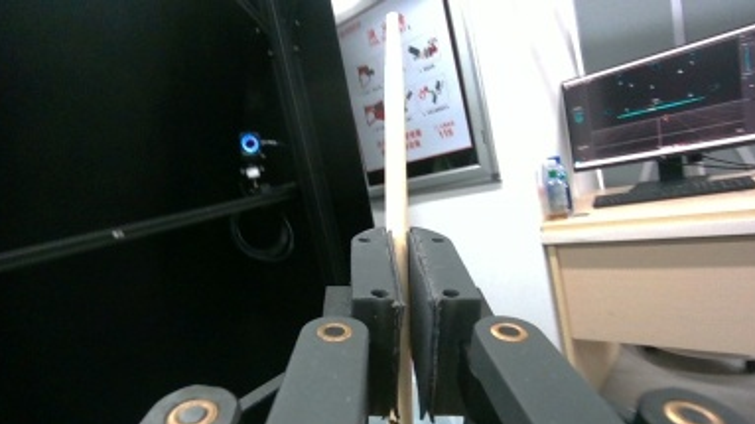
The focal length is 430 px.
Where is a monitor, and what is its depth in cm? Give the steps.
Pixel: (686, 103)
Opposite edges: (662, 53), (694, 157)
Apparent size = sqrt((694 - 662)^2 + (157 - 53)^2) = 109 px
Actual size ≈ 36.2 cm
Distance from the camera = focal length * actual size / apparent size = 430 * 36.2 / 109 = 142.8 cm
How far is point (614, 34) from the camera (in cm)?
177.1
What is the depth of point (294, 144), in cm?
160.4
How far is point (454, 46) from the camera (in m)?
1.416
